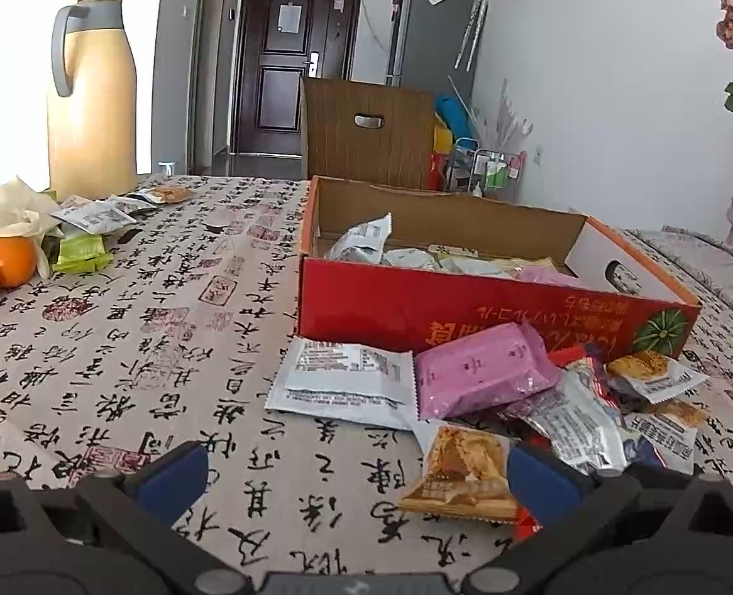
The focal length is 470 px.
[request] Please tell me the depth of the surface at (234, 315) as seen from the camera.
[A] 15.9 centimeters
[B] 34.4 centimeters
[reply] [B] 34.4 centimeters
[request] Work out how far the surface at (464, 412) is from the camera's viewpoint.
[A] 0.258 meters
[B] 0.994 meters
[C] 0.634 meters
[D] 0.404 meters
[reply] [A] 0.258 meters
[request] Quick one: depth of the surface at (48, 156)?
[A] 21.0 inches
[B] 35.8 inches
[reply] [A] 21.0 inches
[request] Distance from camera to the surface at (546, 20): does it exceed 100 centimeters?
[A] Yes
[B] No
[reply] [A] Yes
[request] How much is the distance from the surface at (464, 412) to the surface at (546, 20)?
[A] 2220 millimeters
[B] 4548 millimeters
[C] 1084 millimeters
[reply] [A] 2220 millimeters
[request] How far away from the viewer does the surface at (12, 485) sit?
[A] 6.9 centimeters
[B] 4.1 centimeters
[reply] [A] 6.9 centimeters
